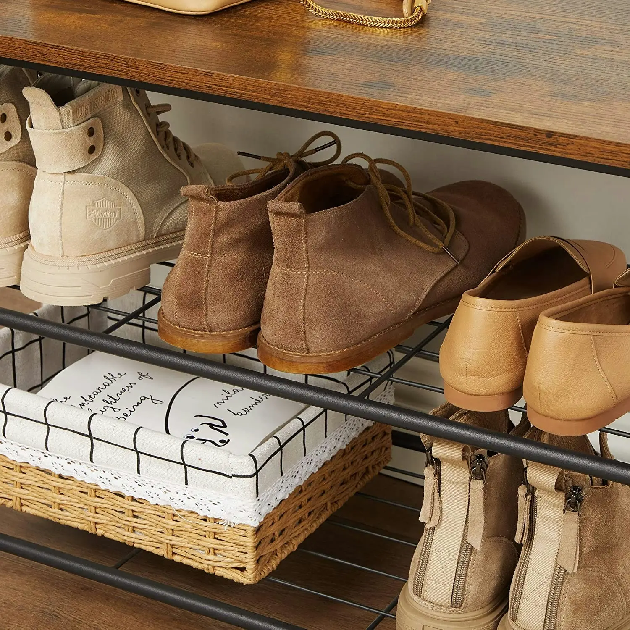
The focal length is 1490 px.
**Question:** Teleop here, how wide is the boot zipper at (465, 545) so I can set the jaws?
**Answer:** 10 mm

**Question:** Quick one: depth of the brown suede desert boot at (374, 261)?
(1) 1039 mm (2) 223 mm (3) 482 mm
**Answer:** (1) 1039 mm

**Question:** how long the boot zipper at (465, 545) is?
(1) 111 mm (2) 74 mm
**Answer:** (1) 111 mm

